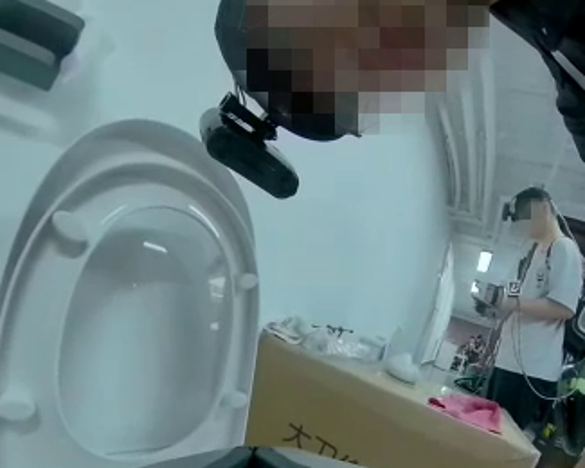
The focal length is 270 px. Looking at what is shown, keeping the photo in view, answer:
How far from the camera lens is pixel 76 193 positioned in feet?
0.817

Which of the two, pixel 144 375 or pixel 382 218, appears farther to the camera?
pixel 382 218

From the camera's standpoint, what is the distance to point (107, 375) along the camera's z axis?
0.911 ft

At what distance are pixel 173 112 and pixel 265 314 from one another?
2.250 feet

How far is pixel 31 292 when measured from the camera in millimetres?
196

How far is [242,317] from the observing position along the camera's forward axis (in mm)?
417

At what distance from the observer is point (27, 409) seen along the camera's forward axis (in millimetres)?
158

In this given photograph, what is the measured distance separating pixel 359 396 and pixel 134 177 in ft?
2.364

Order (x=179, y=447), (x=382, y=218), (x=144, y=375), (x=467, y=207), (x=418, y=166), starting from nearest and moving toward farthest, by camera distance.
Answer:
(x=179, y=447) → (x=144, y=375) → (x=382, y=218) → (x=418, y=166) → (x=467, y=207)

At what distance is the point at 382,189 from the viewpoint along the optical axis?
167.5cm

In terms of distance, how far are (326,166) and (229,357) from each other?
37.84 inches

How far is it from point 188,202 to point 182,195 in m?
0.013

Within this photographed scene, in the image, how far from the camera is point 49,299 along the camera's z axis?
207 mm

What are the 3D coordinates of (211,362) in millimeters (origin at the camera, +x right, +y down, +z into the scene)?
(-126, 200, 379)

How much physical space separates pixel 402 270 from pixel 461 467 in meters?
1.761

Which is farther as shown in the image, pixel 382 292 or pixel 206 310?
pixel 382 292

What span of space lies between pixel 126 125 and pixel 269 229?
1.991 feet

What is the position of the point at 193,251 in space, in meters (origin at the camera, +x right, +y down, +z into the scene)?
(-0.150, 0.022, 0.399)

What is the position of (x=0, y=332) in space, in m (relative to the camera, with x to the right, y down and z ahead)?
(-0.281, 0.076, 0.162)

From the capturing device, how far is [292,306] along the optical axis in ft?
3.469

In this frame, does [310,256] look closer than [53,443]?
No

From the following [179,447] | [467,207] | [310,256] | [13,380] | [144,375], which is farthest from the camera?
[467,207]

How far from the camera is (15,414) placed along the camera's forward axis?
0.477 feet
